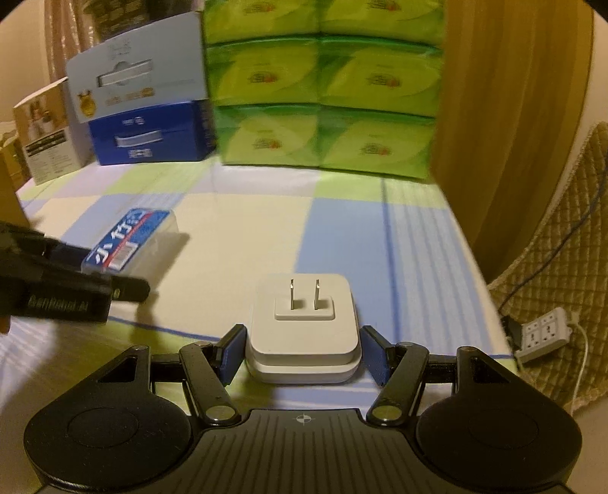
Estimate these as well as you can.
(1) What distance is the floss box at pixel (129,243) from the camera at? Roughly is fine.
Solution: Around 19 centimeters.
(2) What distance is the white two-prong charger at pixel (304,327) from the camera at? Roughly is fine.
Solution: Around 13 centimeters.
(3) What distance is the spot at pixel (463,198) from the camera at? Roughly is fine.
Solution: Around 58 centimeters.
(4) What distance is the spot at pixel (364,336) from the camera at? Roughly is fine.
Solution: Around 13 centimeters.
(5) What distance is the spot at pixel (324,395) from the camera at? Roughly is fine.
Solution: Around 15 centimeters.
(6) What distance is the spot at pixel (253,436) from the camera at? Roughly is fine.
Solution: Around 5 centimeters.
